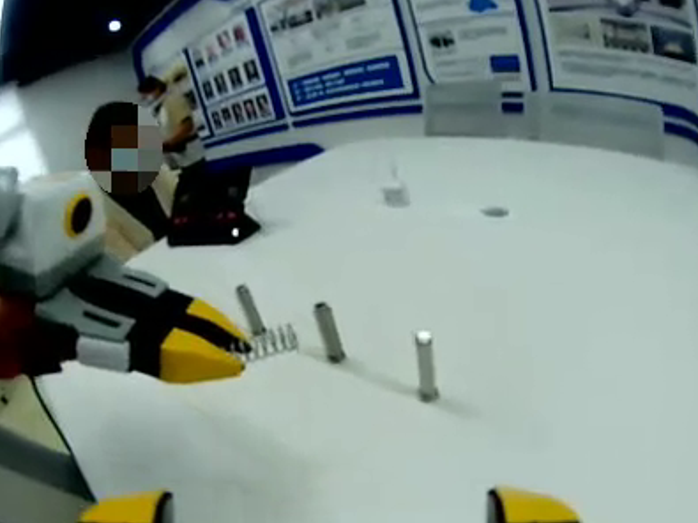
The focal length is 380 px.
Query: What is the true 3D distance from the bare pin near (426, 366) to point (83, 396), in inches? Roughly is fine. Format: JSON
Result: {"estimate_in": 15}
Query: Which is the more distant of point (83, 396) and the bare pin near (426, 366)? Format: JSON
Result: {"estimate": "point (83, 396)"}
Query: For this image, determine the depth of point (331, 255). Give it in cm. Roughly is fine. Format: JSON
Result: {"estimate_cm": 51}
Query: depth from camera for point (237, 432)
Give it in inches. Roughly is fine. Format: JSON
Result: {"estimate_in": 10}
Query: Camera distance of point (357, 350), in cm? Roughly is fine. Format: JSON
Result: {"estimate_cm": 32}
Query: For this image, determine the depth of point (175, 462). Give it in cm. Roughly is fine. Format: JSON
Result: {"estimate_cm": 24}
